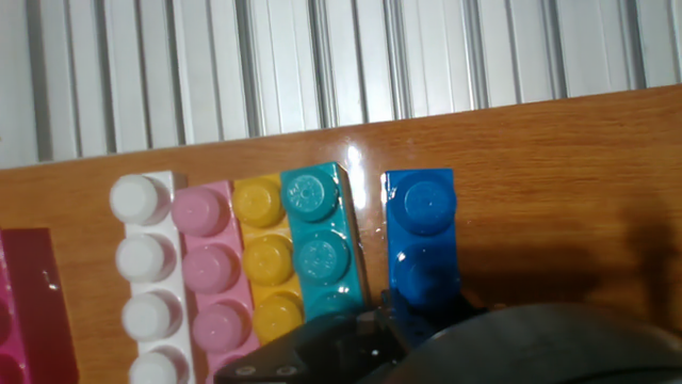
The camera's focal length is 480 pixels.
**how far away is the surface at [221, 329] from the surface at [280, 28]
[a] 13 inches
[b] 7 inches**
[b] 7 inches

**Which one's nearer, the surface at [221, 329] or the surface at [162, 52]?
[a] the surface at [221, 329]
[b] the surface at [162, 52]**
[a] the surface at [221, 329]

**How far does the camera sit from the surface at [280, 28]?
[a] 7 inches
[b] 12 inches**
[b] 12 inches

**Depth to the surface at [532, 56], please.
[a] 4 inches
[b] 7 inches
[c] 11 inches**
[c] 11 inches

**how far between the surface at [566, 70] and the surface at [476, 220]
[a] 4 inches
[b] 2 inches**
[a] 4 inches

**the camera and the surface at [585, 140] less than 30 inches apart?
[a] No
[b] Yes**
[b] Yes

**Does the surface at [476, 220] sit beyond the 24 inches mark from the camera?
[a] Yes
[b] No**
[b] No

